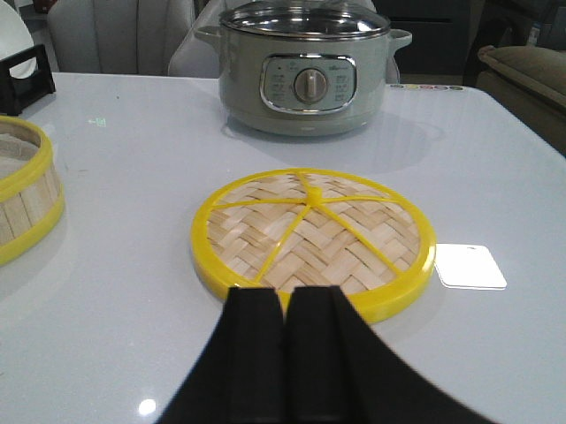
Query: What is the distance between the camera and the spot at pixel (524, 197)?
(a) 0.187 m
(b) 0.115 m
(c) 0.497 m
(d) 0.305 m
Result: c
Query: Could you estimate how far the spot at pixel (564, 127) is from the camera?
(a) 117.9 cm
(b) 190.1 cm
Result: a
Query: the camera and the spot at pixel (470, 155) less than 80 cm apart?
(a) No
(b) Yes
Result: b
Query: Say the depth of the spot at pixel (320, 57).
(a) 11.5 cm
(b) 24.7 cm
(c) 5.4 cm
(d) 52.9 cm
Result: d
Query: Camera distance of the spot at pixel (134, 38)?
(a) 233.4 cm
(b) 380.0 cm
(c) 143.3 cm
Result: c
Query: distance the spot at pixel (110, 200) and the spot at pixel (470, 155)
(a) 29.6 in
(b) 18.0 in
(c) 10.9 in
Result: b
